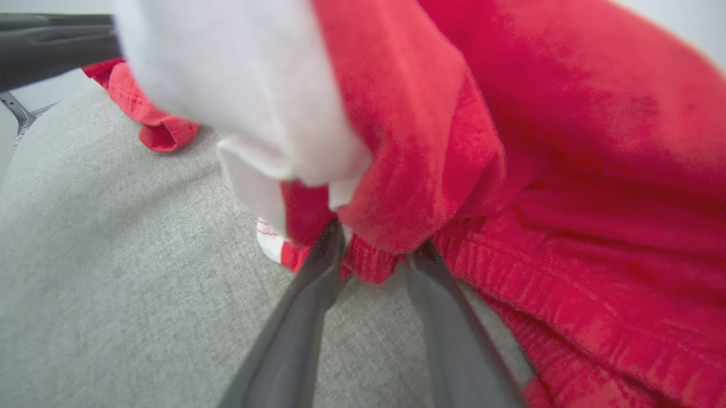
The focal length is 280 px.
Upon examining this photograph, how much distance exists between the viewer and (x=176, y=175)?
145 millimetres

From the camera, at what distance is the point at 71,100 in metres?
0.210

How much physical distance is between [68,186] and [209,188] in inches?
3.48

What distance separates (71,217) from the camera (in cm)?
13.4

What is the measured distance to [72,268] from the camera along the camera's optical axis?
0.117 metres

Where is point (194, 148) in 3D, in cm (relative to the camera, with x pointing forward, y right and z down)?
(15.8, -9.6, -3.1)

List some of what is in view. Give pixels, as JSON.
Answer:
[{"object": "garment", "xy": [567, 169]}]

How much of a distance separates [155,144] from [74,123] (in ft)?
0.320

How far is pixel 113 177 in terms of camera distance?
14.9cm

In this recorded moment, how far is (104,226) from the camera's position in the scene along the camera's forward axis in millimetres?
129

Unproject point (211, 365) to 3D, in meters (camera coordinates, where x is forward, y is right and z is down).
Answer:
(0.090, -0.050, 0.054)

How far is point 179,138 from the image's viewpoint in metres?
0.154

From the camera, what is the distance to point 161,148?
6.03 inches

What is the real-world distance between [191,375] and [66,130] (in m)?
0.207
